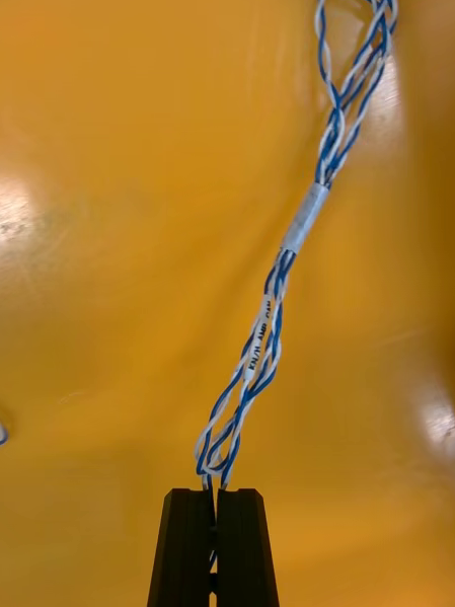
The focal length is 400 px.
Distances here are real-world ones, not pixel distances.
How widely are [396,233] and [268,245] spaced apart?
40mm

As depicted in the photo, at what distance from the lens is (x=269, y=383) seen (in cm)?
13.6

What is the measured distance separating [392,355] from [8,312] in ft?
0.415

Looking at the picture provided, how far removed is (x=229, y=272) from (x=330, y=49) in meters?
0.068

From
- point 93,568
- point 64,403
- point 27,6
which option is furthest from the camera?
point 93,568

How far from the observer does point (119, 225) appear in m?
0.119

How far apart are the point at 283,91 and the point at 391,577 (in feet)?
0.613

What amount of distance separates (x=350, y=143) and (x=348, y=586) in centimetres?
17.1

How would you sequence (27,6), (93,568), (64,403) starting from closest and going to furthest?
(27,6)
(64,403)
(93,568)

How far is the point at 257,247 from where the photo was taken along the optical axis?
123 mm

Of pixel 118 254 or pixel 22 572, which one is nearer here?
pixel 118 254

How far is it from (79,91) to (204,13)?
0.040 meters

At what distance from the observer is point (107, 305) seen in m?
0.126

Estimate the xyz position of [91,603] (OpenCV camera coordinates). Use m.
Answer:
(-0.056, 0.124, 0.160)

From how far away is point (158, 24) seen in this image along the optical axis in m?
0.107

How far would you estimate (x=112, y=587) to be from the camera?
0.158 meters

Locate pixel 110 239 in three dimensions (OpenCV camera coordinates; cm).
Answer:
(-3.5, -1.9, 12.0)

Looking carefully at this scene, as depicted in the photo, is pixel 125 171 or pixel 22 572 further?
pixel 22 572

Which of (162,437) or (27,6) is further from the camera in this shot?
(162,437)

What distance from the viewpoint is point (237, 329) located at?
13.0 cm

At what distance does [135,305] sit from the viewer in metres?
0.126

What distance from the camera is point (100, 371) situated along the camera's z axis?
13.1 centimetres

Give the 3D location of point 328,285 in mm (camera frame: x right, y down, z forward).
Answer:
(32, -6, 128)
